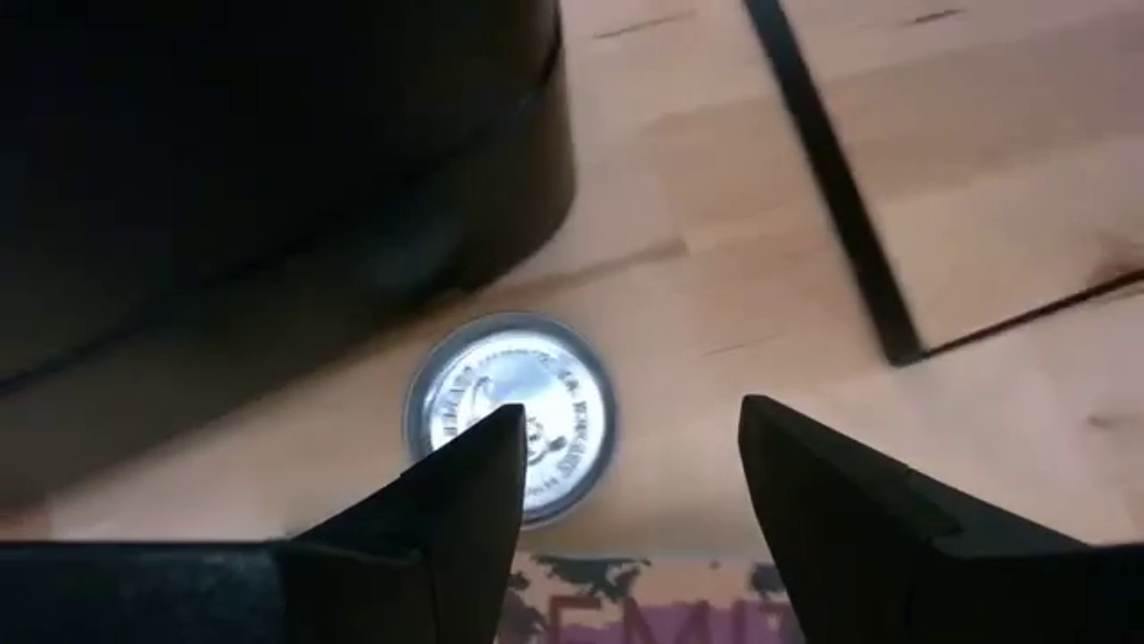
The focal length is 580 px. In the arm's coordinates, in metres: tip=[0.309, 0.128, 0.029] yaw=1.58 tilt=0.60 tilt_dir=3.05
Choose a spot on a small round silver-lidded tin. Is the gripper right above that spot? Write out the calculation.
Small round silver-lidded tin: pixel (562, 412)
Where the gripper would land: (610, 439)
Gap right in the image: about -0.012 m
Gap up in the image: about 0.007 m
Image right, in the arm's axes = (cos(yaw), sin(yaw)) = (cos(1.58), sin(1.58)) = (-0.009, 1.000)
Image up, in the arm's axes = (-sin(yaw), cos(yaw)) = (-1.000, -0.009)
Move = gap right * image right + gap up * image up = -0.012 * (-0.009, 1.000) + 0.007 * (-1.000, -0.009) = (-0.007, -0.012) m
Target = tip + move = (0.309, 0.128) + (-0.007, -0.012) = (0.302, 0.116) m
Distance to move = sqrt((-0.007)^2 + (-0.012)^2) = 0.014 m
Lined up (within 0.02 m)? 0.014 < 0.02, so yes
